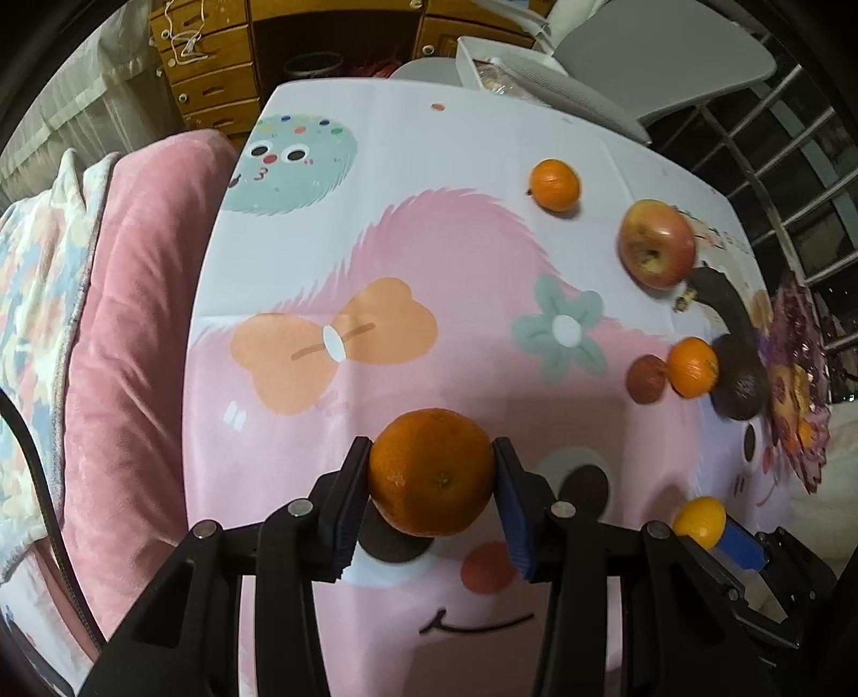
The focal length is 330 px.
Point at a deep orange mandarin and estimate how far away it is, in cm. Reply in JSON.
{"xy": [431, 472], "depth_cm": 9.6}
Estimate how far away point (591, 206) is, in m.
0.228
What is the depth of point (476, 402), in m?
0.174
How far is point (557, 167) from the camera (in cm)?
18.8
